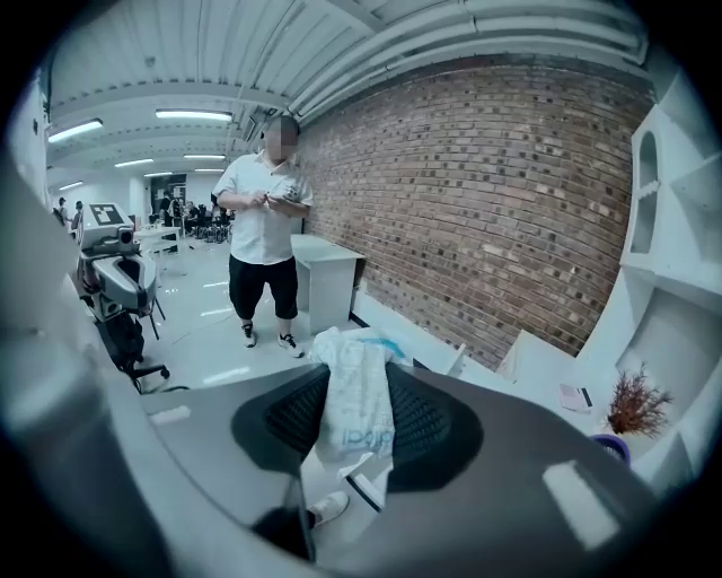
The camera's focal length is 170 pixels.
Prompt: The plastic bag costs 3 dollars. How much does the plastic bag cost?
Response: 3 dollars

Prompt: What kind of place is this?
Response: An indoor office or workshop

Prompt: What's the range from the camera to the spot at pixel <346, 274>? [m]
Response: 1.64

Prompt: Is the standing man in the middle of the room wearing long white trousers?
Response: No, he is wearing dark shorts.

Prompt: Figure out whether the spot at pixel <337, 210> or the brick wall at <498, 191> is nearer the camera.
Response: brick wall at <498, 191>

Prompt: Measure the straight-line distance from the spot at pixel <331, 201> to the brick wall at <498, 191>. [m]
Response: 1.77

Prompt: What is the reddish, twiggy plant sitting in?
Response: A purple container

